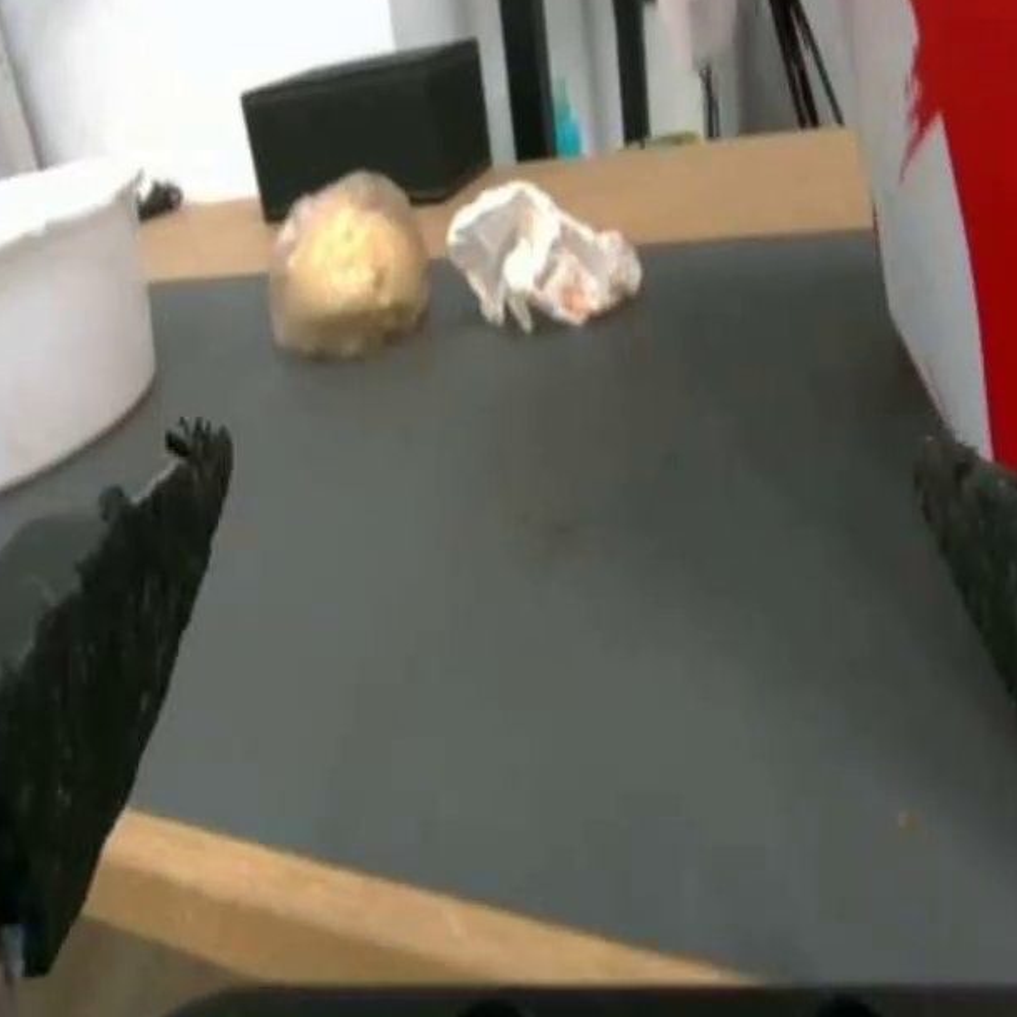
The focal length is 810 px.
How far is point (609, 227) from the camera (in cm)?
58.5
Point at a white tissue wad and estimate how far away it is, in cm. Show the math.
Pixel: (524, 254)
Endpoints: (476, 292), (586, 227)
Size in pixels = √((586 - 476)² + (292 - 227)²) = 128 px
Physical size ≈ 6.6 cm
Distance = focal length × physical size / size in pixels = 810 × 6.6 / 128 = 41.8 cm
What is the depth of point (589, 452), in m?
0.349
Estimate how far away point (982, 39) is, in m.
0.152
